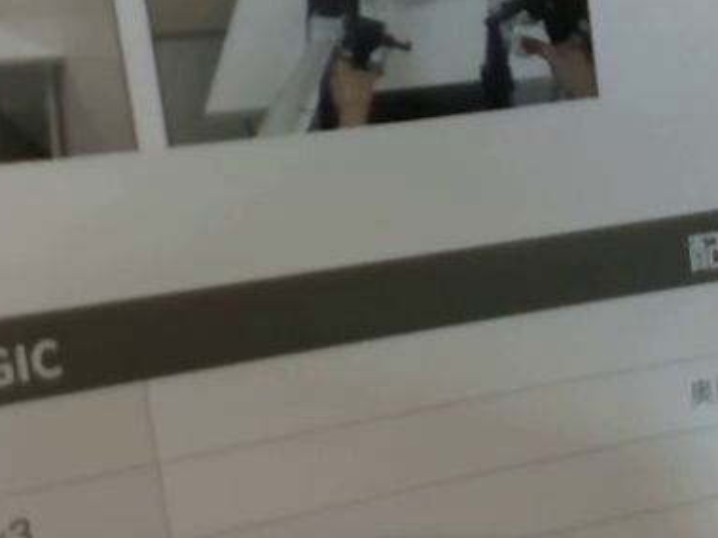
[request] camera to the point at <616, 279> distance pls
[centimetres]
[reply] 12.4 cm
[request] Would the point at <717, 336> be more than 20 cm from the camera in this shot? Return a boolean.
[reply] False
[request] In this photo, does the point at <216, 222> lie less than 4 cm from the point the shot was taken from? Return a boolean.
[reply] False
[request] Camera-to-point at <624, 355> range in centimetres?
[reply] 12.5 cm
